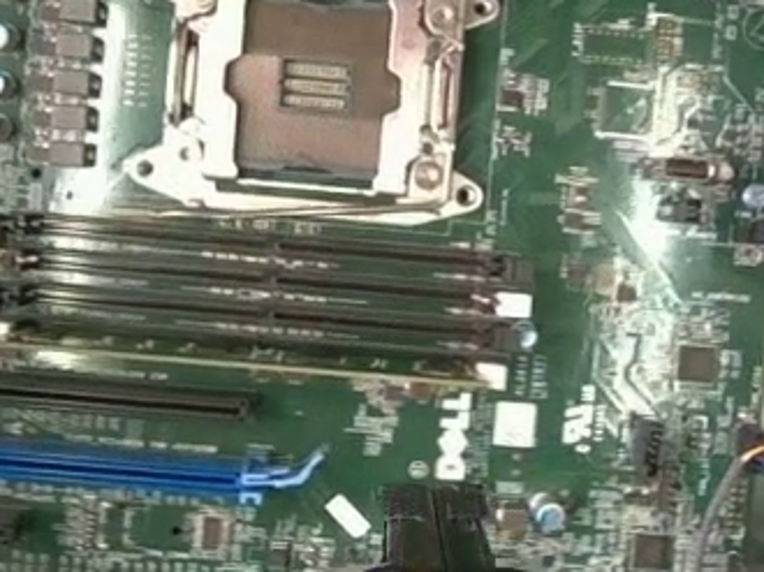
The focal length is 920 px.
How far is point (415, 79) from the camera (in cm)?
26.4
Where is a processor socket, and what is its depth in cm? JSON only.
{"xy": [316, 66], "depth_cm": 26.6}
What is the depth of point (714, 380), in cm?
27.3
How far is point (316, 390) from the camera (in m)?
0.27
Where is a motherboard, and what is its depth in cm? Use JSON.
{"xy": [274, 181], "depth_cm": 26.5}
